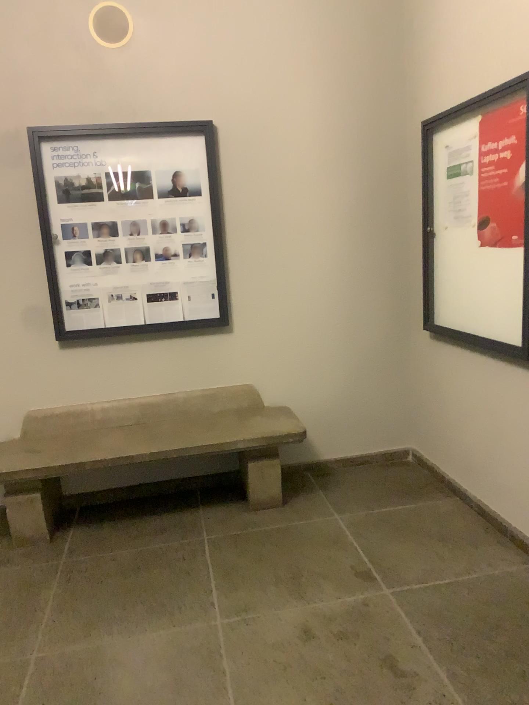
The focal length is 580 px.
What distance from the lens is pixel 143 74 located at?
311cm

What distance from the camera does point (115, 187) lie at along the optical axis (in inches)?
125

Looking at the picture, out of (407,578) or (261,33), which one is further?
(261,33)

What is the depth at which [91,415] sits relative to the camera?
130 inches

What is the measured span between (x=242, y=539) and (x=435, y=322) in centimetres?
158

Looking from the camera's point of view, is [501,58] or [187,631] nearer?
[187,631]

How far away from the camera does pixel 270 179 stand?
10.9 ft

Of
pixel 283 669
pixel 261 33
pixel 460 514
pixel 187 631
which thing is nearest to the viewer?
pixel 283 669

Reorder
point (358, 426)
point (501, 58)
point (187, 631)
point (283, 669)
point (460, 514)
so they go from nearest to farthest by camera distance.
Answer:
point (283, 669) < point (187, 631) < point (501, 58) < point (460, 514) < point (358, 426)

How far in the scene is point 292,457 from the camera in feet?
11.9

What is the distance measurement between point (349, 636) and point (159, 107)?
2.71 meters

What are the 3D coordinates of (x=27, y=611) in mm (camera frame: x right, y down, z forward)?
(-973, 1101, 2408)

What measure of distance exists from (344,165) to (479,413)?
1578 millimetres

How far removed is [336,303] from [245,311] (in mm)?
550

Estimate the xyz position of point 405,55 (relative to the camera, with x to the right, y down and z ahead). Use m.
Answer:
(0.81, -1.65, 3.32)

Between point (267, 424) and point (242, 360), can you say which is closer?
point (267, 424)

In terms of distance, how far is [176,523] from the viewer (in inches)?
121

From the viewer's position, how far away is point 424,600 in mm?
2279

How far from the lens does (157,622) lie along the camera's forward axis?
2.26 meters

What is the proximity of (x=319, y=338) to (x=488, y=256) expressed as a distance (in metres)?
1.15

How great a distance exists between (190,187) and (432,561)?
2256mm

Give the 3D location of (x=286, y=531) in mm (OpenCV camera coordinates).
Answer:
(115, 928, 2896)

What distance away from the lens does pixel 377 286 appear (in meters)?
3.53
